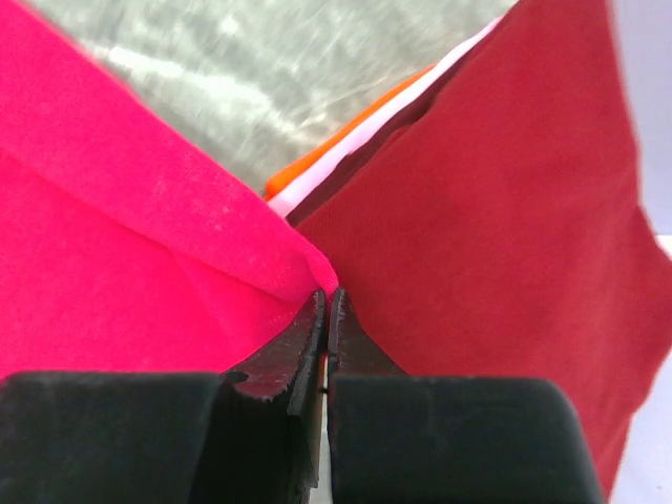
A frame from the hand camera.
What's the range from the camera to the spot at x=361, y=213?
around 143 mm
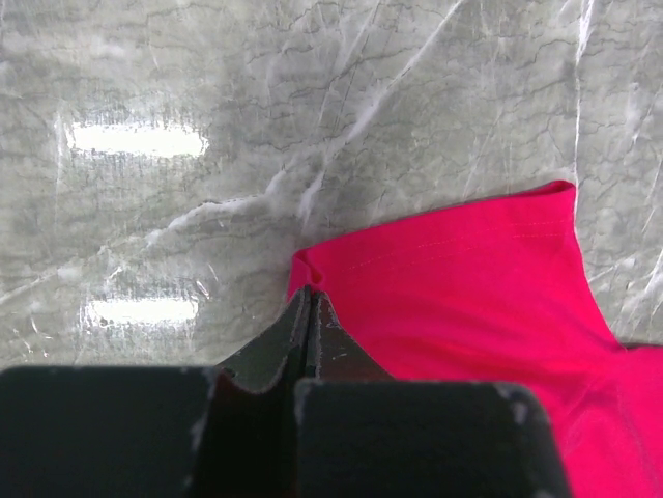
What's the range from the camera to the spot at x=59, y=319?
around 165 mm
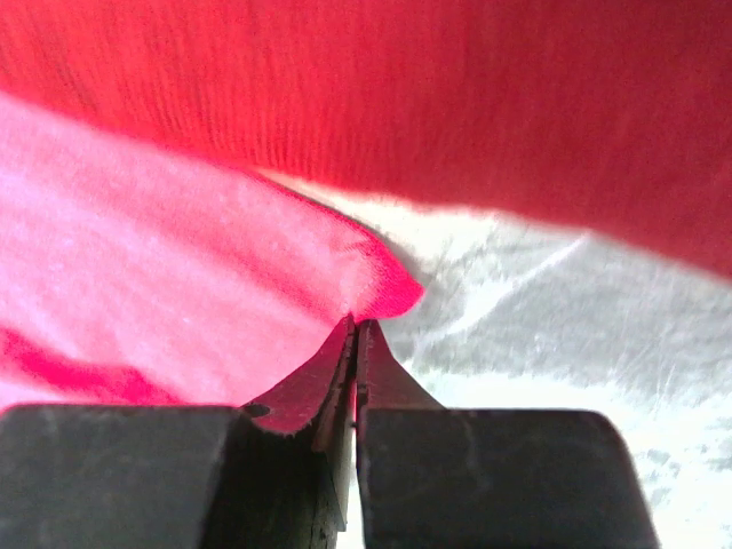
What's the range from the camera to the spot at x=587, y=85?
around 115 mm
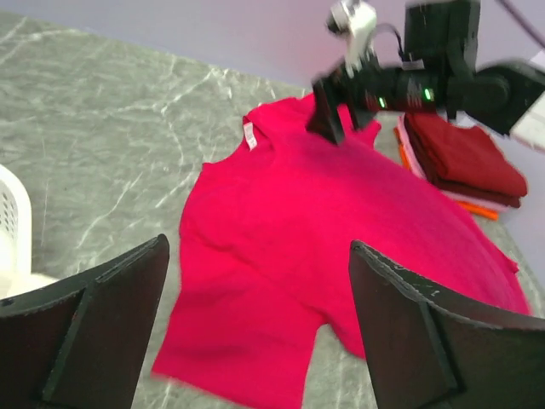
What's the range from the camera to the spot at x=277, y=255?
around 462 mm
